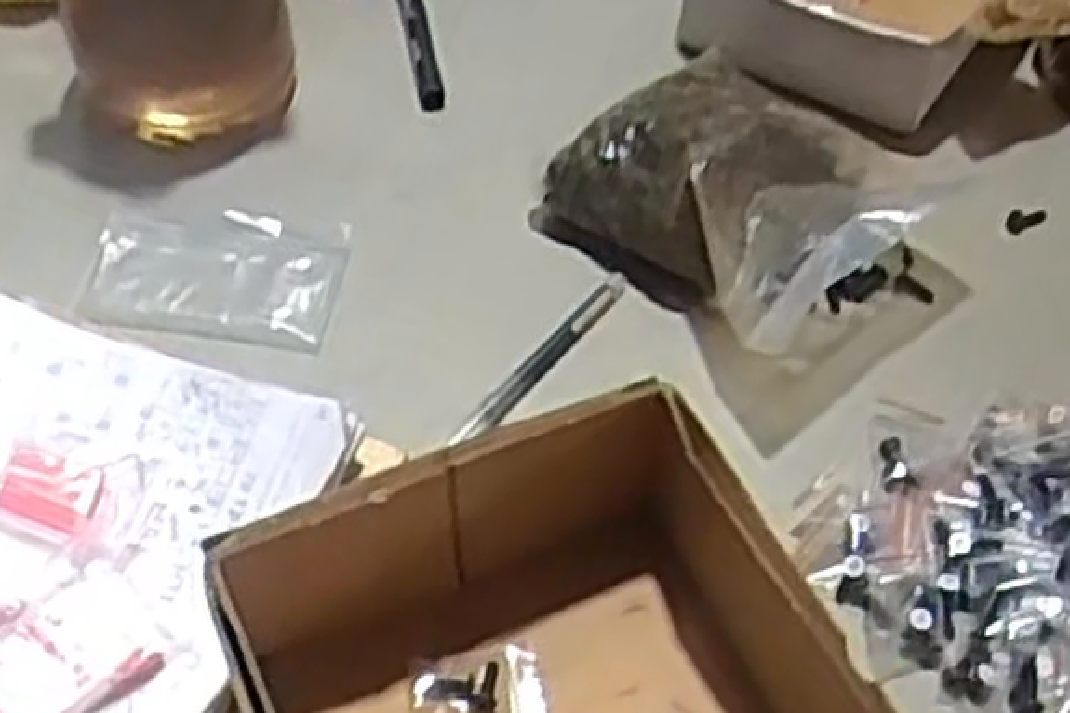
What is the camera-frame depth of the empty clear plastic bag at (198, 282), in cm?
74.4
